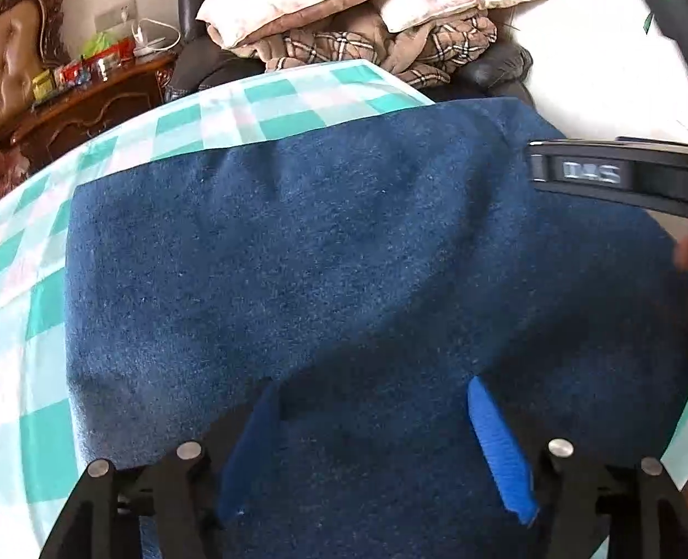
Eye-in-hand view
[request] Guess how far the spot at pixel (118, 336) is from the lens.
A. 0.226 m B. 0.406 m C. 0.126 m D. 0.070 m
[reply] C
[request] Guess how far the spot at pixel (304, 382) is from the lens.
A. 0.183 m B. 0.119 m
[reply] B
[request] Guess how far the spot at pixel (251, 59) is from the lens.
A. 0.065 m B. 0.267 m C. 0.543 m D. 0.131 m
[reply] C
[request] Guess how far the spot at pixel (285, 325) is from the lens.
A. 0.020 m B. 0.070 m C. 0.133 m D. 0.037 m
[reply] C
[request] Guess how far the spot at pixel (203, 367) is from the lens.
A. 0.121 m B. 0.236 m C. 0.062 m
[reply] A
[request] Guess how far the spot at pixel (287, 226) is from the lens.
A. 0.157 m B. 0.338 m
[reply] A
